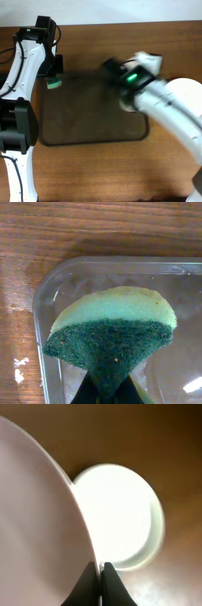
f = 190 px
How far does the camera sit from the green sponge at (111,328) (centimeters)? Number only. 7.0
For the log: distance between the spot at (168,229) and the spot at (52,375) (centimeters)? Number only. 17.9
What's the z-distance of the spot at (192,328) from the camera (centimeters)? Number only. 17.5
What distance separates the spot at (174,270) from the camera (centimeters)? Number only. 15.8
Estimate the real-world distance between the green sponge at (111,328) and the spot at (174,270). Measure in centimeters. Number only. 11.2
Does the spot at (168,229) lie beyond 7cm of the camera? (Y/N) Y
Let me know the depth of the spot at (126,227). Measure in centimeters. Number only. 15.3
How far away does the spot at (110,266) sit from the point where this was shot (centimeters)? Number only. 15.6
